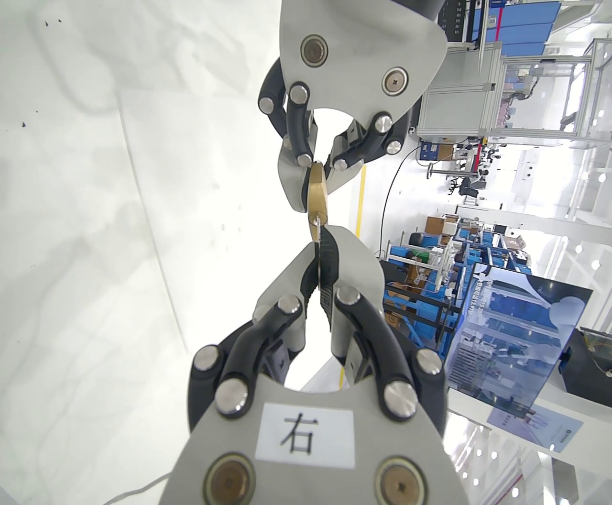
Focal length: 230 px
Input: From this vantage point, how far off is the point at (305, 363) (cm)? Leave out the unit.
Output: 52.8
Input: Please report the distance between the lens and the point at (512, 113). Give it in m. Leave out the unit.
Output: 2.287
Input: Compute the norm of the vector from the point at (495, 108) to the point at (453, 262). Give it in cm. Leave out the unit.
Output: 185.6
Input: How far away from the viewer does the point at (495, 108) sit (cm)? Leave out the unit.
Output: 224.4
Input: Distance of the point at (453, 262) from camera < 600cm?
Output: Yes
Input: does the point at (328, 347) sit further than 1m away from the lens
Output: No
